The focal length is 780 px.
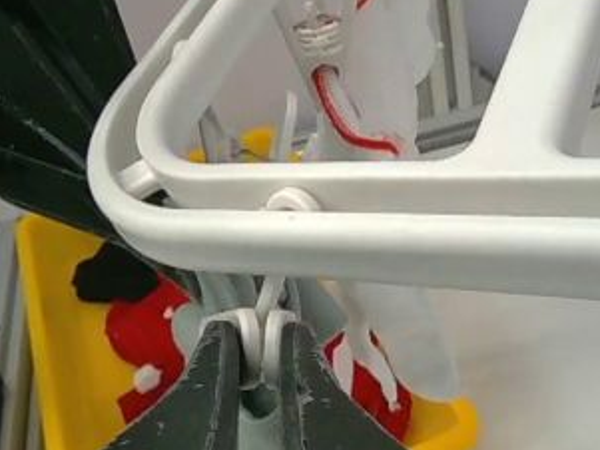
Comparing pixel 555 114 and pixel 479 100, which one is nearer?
pixel 555 114

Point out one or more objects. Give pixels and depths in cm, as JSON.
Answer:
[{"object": "clip", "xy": [250, 333], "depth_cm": 13.4}]

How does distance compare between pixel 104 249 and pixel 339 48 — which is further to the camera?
pixel 104 249

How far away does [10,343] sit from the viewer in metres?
0.650

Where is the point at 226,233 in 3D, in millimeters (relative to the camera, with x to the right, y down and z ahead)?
(-13, 2, 132)

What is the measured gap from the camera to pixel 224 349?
4.95 inches

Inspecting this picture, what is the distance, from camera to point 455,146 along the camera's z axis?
0.744 meters

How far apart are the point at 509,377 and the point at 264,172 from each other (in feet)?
1.454

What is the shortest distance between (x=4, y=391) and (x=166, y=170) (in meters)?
0.524

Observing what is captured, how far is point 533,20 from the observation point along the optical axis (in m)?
0.135

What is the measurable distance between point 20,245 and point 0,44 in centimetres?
51.1

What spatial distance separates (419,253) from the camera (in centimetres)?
11.6

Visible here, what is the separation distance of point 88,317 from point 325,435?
0.590 m

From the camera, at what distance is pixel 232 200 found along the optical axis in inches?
5.54

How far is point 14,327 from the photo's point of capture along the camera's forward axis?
665 mm

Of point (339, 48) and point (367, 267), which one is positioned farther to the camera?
point (339, 48)

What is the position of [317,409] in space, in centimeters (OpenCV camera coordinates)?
(0.2, 2.4, 10.0)

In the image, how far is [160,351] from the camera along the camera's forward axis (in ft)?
1.902
